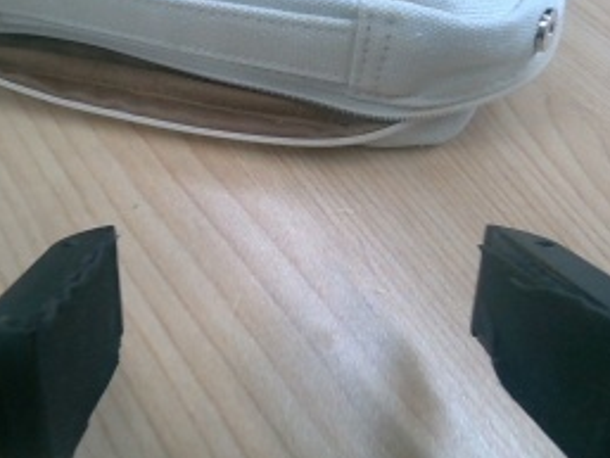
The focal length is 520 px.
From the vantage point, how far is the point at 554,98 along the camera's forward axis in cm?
17.4

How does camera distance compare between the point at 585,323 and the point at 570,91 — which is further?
the point at 570,91

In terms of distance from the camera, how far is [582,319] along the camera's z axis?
74mm

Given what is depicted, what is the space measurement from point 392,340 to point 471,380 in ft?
0.07

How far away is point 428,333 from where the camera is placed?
0.451 ft

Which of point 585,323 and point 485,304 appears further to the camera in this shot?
point 485,304

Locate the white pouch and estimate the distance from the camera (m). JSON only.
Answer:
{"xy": [226, 15], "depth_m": 0.130}

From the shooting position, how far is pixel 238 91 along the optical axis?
0.16 meters

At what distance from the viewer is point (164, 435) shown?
0.404ft

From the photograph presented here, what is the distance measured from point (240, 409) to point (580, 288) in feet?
0.27

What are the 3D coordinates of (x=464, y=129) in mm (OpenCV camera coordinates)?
(49, -31, 167)

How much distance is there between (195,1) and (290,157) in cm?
5.3

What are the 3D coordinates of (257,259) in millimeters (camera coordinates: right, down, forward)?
(-14, 9, 145)

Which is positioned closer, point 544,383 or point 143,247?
point 544,383

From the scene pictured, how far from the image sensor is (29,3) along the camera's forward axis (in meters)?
0.14

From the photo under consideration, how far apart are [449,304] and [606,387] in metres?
0.07

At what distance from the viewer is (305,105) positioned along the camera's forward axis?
0.16m

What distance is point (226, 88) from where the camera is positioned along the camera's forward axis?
0.16 metres
